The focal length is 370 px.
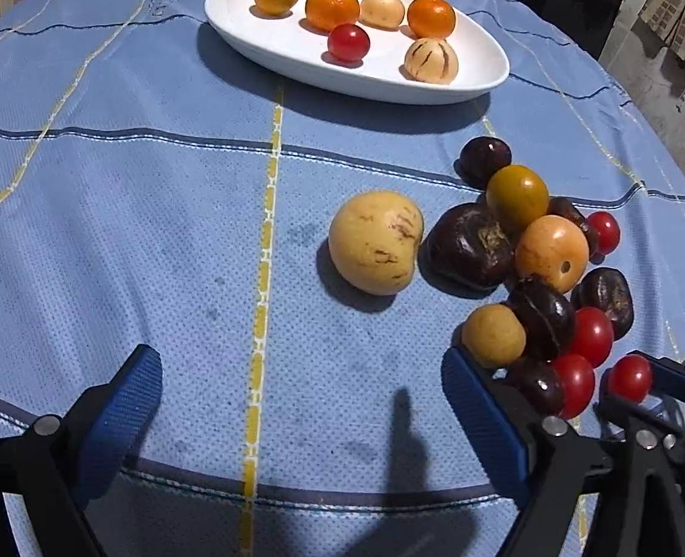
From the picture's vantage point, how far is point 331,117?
0.21 meters

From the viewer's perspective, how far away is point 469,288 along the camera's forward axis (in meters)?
0.18

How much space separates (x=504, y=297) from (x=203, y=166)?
0.559ft

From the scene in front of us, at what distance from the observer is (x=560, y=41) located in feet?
1.43

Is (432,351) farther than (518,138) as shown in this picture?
No

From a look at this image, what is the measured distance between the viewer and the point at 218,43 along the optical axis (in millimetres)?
238

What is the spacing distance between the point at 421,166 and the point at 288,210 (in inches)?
3.47

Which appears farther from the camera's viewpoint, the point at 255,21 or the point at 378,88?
the point at 255,21

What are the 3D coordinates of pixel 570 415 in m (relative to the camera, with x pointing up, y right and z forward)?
(-0.063, 0.105, 0.137)

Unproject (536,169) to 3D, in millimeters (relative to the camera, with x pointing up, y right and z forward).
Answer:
(77, 147, 241)

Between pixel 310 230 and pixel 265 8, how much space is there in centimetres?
23.6

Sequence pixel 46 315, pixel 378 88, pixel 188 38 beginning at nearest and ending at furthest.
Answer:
pixel 46 315
pixel 378 88
pixel 188 38

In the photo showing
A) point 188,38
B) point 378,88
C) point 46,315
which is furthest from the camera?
point 188,38

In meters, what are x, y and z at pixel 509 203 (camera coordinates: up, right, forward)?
(0.038, 0.089, 0.178)

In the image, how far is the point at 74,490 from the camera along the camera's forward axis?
5.2 centimetres

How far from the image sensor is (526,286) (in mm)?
149

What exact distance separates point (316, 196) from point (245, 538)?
0.511ft

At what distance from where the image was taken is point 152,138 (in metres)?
0.18

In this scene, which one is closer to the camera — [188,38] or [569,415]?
[569,415]

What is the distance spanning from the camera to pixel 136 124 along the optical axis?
0.594 feet

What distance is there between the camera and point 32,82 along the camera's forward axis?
18.1cm

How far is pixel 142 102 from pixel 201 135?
5.7cm

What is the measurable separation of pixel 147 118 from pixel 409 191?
161mm
